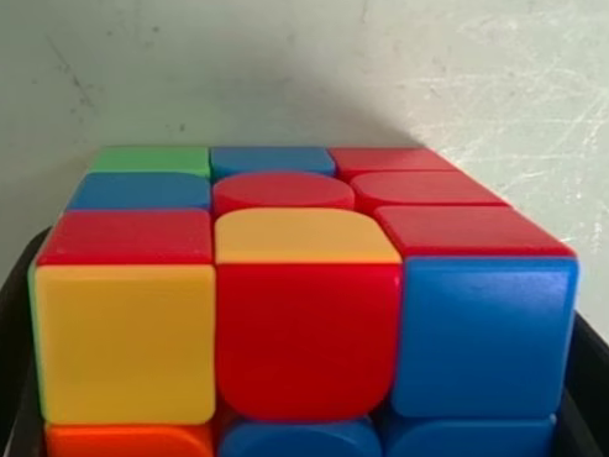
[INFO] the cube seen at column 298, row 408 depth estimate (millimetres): 90
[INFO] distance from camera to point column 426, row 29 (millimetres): 130
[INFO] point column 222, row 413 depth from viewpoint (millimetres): 94
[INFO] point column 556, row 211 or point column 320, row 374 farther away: point column 556, row 211
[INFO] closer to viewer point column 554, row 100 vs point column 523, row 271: point column 523, row 271
